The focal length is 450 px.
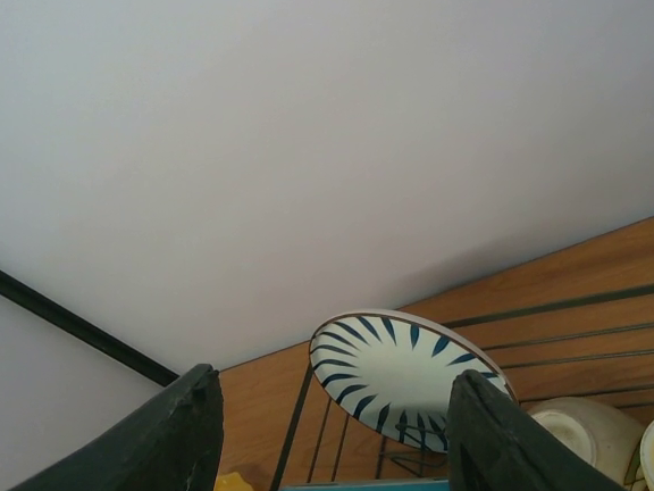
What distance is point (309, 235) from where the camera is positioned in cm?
59.6

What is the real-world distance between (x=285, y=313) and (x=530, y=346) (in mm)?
392

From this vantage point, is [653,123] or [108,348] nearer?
[653,123]

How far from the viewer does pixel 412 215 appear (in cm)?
53.5

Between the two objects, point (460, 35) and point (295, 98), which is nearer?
point (460, 35)

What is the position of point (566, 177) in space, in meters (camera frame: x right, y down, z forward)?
(0.250, -0.071, 0.457)

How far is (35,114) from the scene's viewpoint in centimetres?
53.5

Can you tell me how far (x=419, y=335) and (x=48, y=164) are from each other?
539mm

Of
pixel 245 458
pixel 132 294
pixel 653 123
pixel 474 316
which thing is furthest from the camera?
pixel 132 294

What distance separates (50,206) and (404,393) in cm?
57.4

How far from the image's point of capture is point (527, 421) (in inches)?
2.74

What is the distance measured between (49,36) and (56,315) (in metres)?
0.60

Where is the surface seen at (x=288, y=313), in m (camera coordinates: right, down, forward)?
(-0.062, 0.111, 0.738)

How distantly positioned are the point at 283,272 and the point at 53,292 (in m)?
0.50

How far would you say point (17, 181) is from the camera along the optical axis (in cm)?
63.4

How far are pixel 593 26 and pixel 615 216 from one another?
0.22 m

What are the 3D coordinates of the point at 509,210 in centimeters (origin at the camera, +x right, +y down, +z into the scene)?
(20.7, -4.0, 50.2)

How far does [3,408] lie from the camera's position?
78.3 cm

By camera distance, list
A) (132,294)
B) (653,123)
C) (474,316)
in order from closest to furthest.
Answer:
(653,123) < (474,316) < (132,294)

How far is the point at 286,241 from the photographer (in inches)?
24.12

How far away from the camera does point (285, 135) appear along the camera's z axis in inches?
19.22

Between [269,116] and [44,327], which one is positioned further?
[44,327]

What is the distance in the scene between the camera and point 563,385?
1.375 feet
